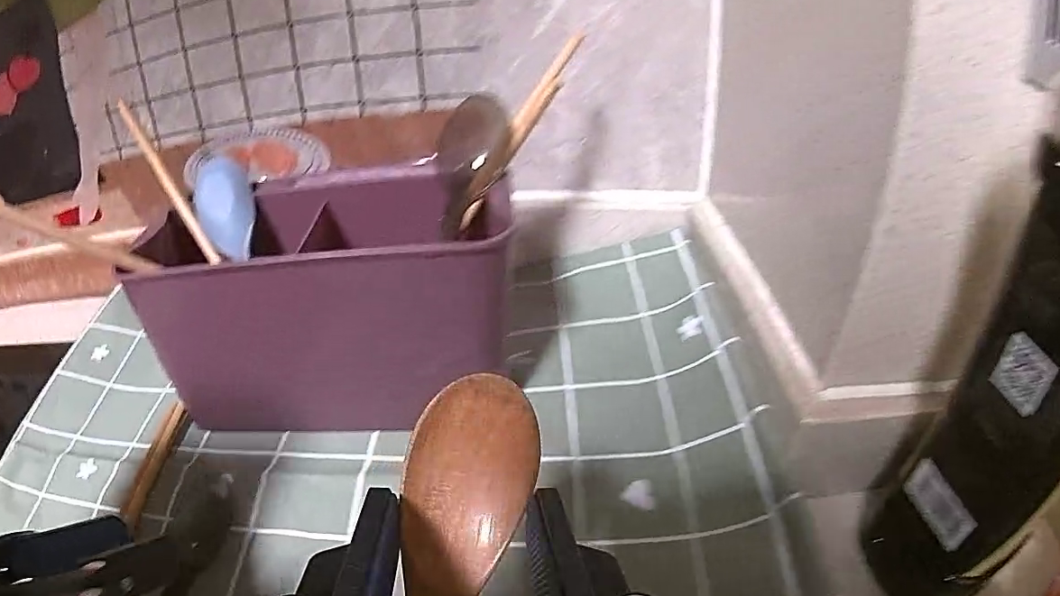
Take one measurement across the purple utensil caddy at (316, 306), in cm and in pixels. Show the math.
Actual size ≈ 13.4 cm
Edge pixels: (312, 175), (320, 430)
Size in the image = √((320 − 312)² + (430 − 175)²) = 255 px
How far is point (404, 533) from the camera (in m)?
0.116
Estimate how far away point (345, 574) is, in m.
0.087
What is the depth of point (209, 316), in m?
0.234
